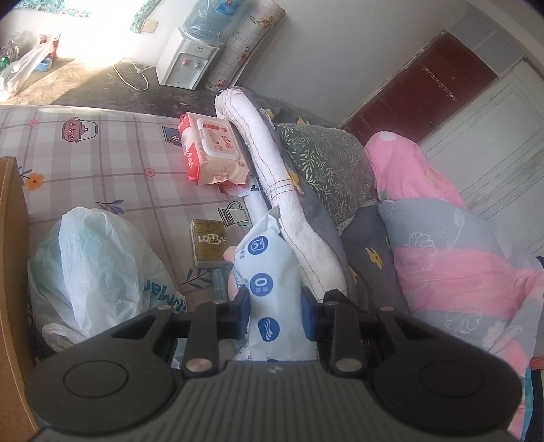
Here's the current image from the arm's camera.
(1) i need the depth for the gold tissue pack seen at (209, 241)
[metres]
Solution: 0.369 m
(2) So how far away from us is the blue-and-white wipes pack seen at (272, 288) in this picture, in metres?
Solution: 0.137 m
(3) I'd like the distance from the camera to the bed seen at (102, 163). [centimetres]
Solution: 34.3 cm
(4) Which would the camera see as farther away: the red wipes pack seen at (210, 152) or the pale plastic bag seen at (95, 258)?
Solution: the red wipes pack
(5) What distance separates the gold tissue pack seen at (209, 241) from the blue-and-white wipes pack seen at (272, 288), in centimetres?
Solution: 25.2 cm
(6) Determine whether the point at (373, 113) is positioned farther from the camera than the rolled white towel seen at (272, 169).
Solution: yes
